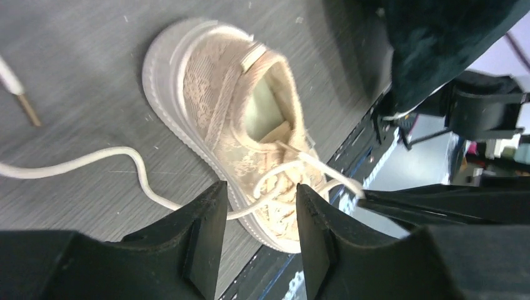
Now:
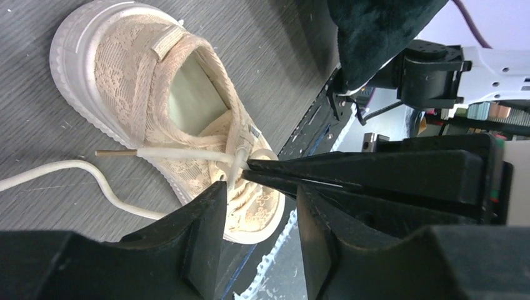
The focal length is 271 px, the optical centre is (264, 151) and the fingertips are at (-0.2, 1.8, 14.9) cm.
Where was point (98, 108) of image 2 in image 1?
[180, 112]
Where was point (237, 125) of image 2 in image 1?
[297, 135]
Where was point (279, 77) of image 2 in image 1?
[329, 95]
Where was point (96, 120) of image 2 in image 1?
[173, 123]
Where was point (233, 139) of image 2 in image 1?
[292, 147]
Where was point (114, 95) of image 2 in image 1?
[198, 102]
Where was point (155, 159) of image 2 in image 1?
[222, 161]
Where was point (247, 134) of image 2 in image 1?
[303, 144]
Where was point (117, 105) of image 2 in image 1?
[199, 110]
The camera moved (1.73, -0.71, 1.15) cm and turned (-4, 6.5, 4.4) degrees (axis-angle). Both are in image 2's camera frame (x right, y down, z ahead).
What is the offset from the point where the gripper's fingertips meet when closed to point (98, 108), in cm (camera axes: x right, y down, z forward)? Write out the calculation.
Match in image 1: (180, 112)
Lens distortion: small
Corrected for the turn = (180, 112) rotated by (4, -6.5, -4.4) degrees = (140, 98)
Disparity in x = 140 - 98 = 42 px
Pixels from centre = 140 - 264 = -124 px
Depth = (focal length * move right - pixels from centre * move ahead) / disparity = (271 * 1.73 - (-124) * 1.15) / 42 = (468.83 - (-142.6)) / 42 = 611.43 / 42 = 14.6 cm
Right of the camera ≈ -9.1 cm
Down from the camera ≈ -2.3 cm
Offset = (right, down, depth) - fingertips = (-9.1, -2.3, 14.6) - (-0.2, 1.8, 14.9) = (-8.9, -4.1, -0.3) cm
Is that point where the fingertips would close? no
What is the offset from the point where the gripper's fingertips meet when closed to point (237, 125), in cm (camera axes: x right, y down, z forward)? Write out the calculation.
Match in image 1: (297, 135)
Lens distortion: small
Corrected for the turn = (297, 135) rotated by (4, -6.5, -4.4) degrees = (264, 115)
Disparity in x = 264 - 237 = 27 px
Pixels from centre = 264 - 264 = 0 px
Depth = (focal length * move right - pixels from centre * move ahead) / disparity = (271 * 1.73 - 0 * 1.15) / 27 = (468.83 - 0) / 27 = 468.83 / 27 = 17.4 cm
Right of the camera = (x - centre x) * depth / focal length = (237 - 264) * 17.4 / 271 = -1.7 cm
Down from the camera = (y - centre y) * depth / focal length = (125 - 151) * 17.4 / 271 = -1.7 cm
Offset = (right, down, depth) - fingertips = (-1.7, -1.7, 17.4) - (-0.2, 1.8, 14.9) = (-1.5, -3.5, 2.5) cm
Is that point where the fingertips would close? no
